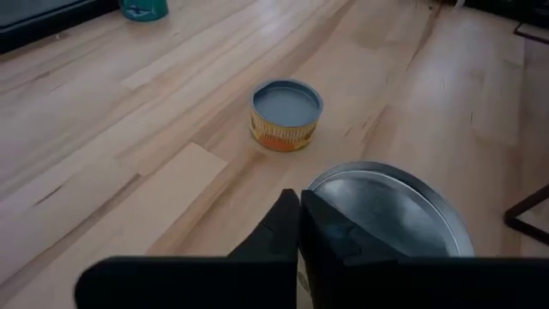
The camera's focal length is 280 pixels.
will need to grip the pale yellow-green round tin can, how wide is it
0.060 m
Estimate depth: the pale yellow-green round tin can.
0.250 m
